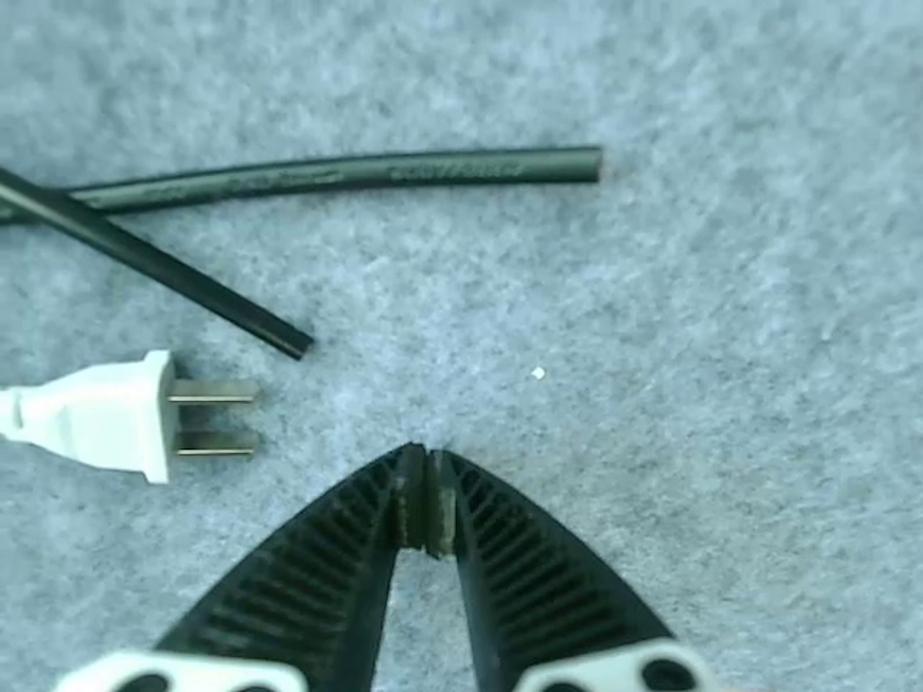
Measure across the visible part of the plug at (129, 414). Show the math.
Actual size ≈ 2.0 cm
Edge pixels: (129, 362), (129, 470)
Apparent size = 470 - 362 = 108 px
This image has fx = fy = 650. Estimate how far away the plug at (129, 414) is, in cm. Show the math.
Depth = focal length * actual size / apparent size = 650 * 2.0 / 108 = 12.0 cm
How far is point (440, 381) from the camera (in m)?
0.12
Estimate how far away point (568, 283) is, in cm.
11.2
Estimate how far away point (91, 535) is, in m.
0.14
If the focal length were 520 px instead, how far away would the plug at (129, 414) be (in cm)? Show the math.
Depth = focal length * actual size / apparent size = 520 * 2.0 / 108 = 9.6 cm
